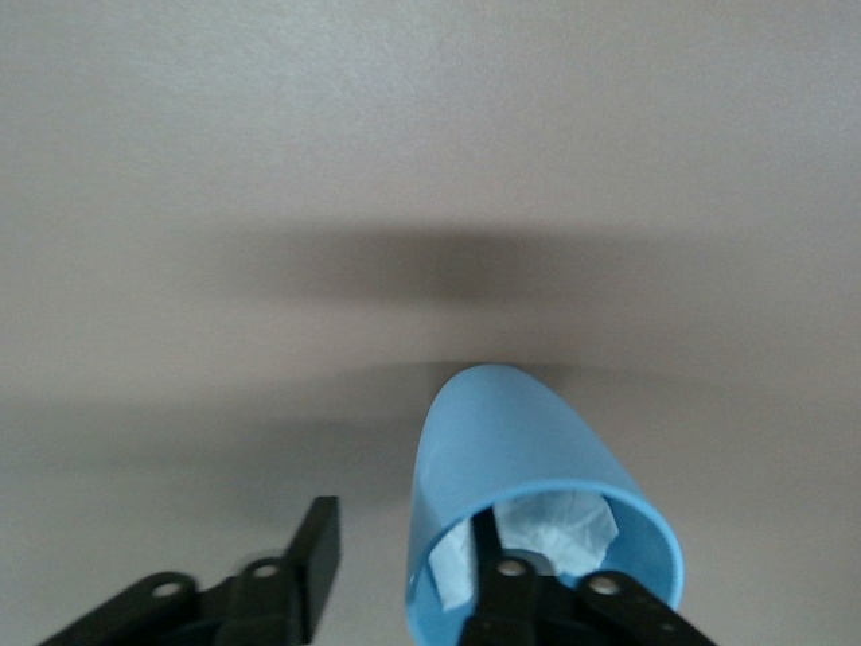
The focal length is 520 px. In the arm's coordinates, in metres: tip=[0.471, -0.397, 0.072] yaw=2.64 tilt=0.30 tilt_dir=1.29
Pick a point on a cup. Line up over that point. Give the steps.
Cup: at (513, 444)
Spot straight below the gripper: (402, 526)
Gap right in the image ≈ 0.034 m
Gap up in the image ≈ 0.029 m
Image right, in the arm's axes = (cos(yaw), sin(yaw)) = (cos(2.64), sin(2.64)) = (-0.877, 0.481)
Image up, in the arm's axes = (-sin(yaw), cos(yaw)) = (-0.481, -0.877)
Move = gap right · image right + gap up · image up = 0.034 · (-0.877, 0.481) + 0.029 · (-0.481, -0.877) = (-0.044, -0.009) m
Target = tip + move = (0.471, -0.397) + (-0.044, -0.009) = (0.427, -0.406) m
Distance to move = √((-0.044)² + (-0.009)²) = 0.045 m
Lined up to begin with (within 0.02 m)? 0.045 ≥ 0.02, so no
